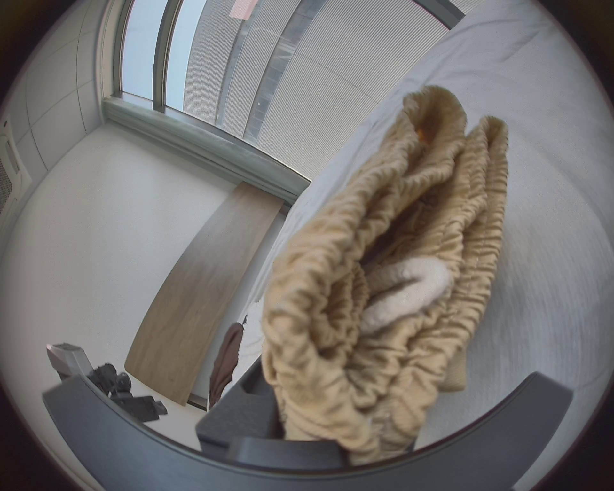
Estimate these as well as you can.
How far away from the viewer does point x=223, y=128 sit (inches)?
41.7
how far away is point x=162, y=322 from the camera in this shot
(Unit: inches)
25.9
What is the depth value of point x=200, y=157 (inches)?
43.2
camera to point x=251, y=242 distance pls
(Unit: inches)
41.8
